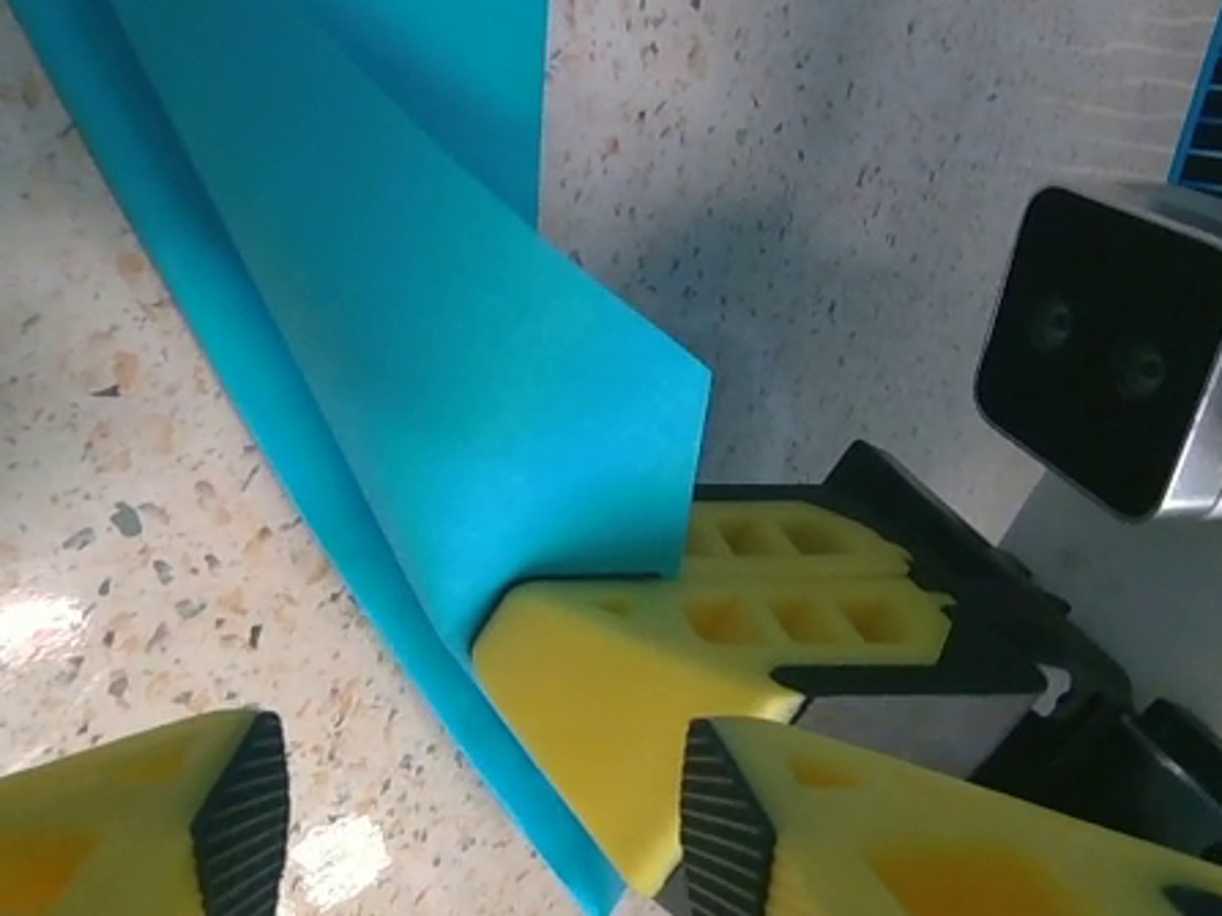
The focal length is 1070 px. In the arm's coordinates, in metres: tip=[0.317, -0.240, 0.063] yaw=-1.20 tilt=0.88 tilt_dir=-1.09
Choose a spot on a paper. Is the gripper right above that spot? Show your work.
Paper: at (285, 20)
Spot straight below the gripper: (143, 553)
Offset right in the picture ≈ 0.009 m
Offset up in the picture ≈ 0.061 m
Picture right, in the arm's axes = (cos(yaw), sin(yaw)) = (cos(-1.20), sin(-1.20)) = (0.362, -0.932)
Picture up, in the arm's axes = (-sin(yaw), cos(yaw)) = (0.932, 0.362)
Move = offset right · picture right + offset up · picture up = 0.009 · (0.362, -0.932) + 0.061 · (0.932, 0.362) = (0.060, 0.014) m
New position = tip + move = (0.317, -0.240) + (0.060, 0.014) = (0.377, -0.226) m
Length of the move = √(0.060² + 0.014²) = 0.062 m
Lined up (within 0.02 m)? 0.062 ≥ 0.02, so no
